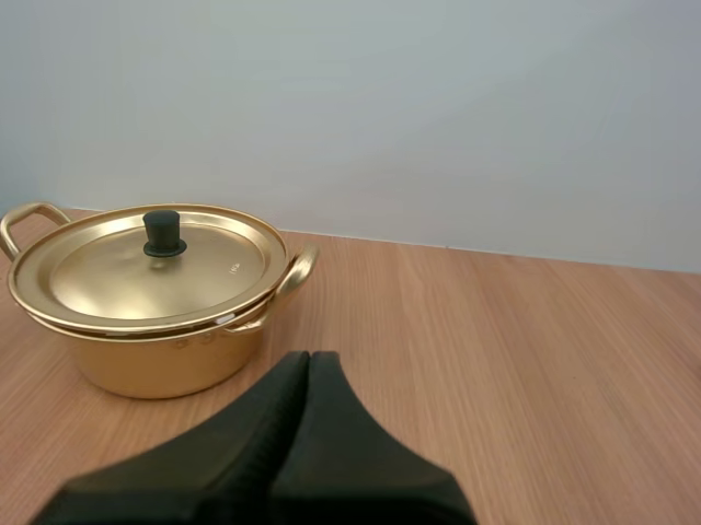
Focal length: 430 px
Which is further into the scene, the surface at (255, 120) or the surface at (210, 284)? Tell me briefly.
The surface at (255, 120), by depth.
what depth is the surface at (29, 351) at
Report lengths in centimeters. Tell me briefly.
Somewhere near 30.1 centimeters.
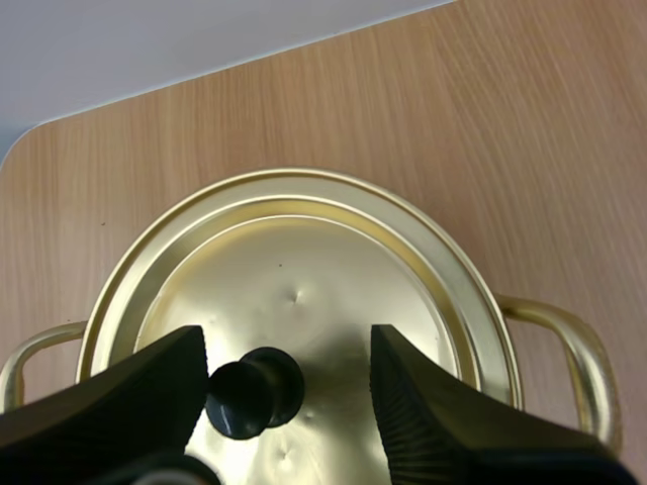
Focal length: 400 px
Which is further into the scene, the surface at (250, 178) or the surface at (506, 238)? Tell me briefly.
The surface at (506, 238), by depth.
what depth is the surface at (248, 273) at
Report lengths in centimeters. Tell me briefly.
Somewhere near 15.1 centimeters.
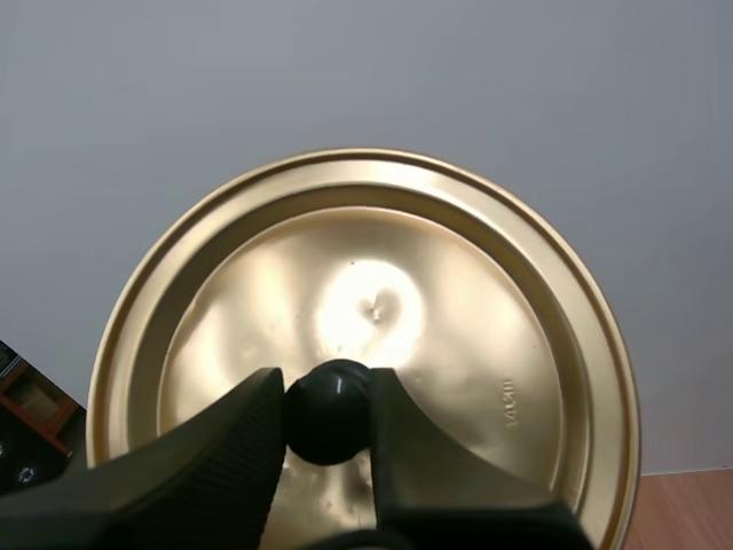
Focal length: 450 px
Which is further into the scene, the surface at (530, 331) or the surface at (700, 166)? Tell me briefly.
The surface at (700, 166), by depth.
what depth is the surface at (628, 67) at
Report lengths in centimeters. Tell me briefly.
Somewhere near 22.5 centimeters.
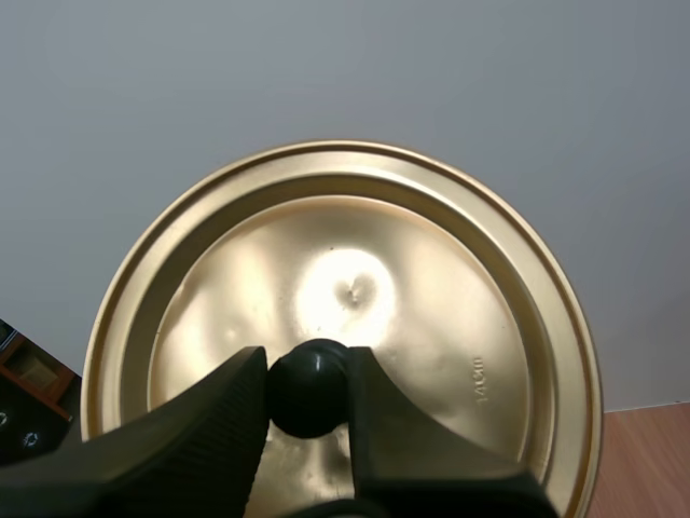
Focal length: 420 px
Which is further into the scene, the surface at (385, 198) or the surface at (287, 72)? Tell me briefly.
The surface at (287, 72), by depth.
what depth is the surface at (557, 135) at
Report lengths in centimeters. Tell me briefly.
Somewhere near 26.1 centimeters.
